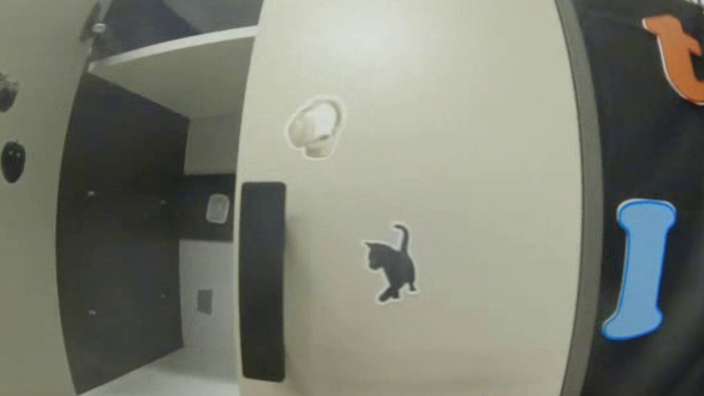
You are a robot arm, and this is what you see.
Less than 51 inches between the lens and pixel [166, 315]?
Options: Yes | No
Yes
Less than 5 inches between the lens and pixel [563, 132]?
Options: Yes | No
No
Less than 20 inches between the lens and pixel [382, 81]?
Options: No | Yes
Yes
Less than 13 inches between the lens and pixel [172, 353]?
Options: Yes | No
No
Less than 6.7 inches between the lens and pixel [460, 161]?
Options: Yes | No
No
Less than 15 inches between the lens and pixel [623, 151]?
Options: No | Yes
No
